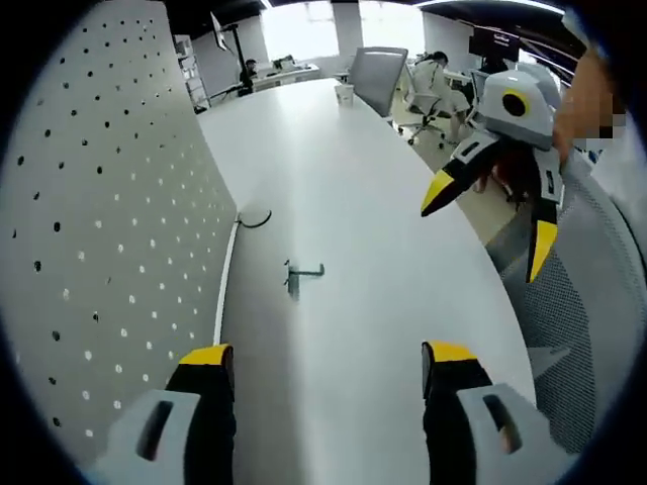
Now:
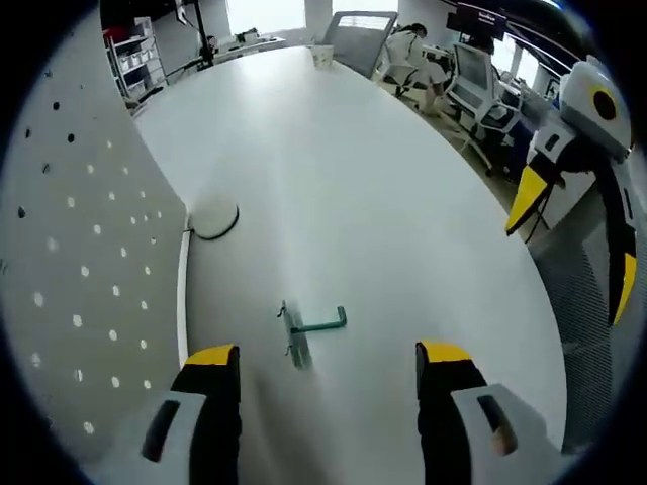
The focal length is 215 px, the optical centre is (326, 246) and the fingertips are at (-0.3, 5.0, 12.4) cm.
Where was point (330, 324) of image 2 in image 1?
[313, 272]
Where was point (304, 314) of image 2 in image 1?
[300, 266]
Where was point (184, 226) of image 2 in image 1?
[235, 219]
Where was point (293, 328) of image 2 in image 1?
[291, 271]
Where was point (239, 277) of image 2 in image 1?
[266, 248]
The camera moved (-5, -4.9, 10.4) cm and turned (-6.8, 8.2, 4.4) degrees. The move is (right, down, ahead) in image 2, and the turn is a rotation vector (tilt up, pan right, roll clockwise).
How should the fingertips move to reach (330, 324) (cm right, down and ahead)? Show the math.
In image 1: (313, 272)
Lens distortion: small
With the camera's turn undone = (313, 272) rotated by (6.8, -8.2, -4.4) degrees = (283, 249)
Shift in y = 249 - 324 = -75 px
Pixels from centre = 249 - 246 = 3 px
Depth = (focal length · move down - pixels from centre · move ahead) / shift = (215 · (-4.9) - 3 · 10.4) / (-75) = (-1053.5 - 31.2) / (-75) = -1084.7 / (-75) = 14.5 cm
Right of the camera ≈ 0.2 cm
Down from the camera ≈ 5.5 cm
From the fingertips = (right, down, depth) - fingertips = (0.2, 5.5, 14.5) - (-0.3, 5.0, 12.4) = (0.5, 0.5, 2.1) cm
Between the fingers? no
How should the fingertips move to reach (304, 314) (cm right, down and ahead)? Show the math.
In image 1: (300, 266)
Lens distortion: small
With the camera's turn undone = (300, 266) rotated by (6.8, -8.2, -4.4) degrees = (269, 244)
Shift in y = 244 - 314 = -70 px
Pixels from centre = 244 - 246 = -2 px
Depth = (focal length · move down - pixels from centre · move ahead) / shift = (215 · (-4.9) - (-2) · 10.4) / (-70) = (-1053.5 - (-20.8)) / (-70) = -1032.7 / (-70) = 14.8 cm
Right of the camera ≈ -1.5 cm
Down from the camera ≈ 4.8 cm
From the fingertips = (right, down, depth) - fingertips = (-1.5, 4.8, 14.8) - (-0.3, 5.0, 12.4) = (-1.2, -0.2, 2.4) cm
Between the fingers? no
